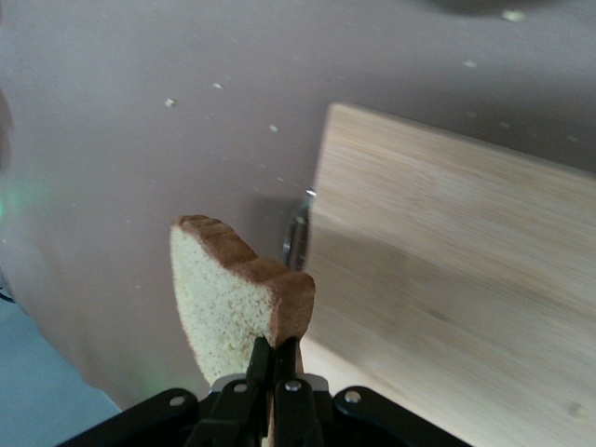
Question: Find a slice and give the pixel.
Answer: (228, 299)

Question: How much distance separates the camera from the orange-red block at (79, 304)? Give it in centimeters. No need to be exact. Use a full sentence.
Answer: This image doesn't seem to have an orange-red block in it.

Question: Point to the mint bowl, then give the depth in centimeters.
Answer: The camera can't see the mint bowl from here.

